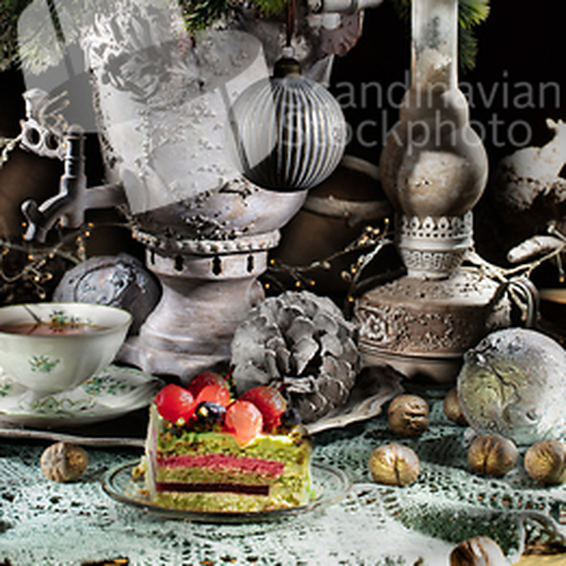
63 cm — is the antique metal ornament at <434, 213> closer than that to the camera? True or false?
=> false
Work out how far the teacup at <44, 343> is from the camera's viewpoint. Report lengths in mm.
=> 1317 mm
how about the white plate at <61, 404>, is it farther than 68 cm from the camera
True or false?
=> true
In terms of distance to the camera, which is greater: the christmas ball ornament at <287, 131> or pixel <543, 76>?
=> pixel <543, 76>
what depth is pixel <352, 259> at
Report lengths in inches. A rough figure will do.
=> 69 in
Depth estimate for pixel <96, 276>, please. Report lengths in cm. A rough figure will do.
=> 150 cm
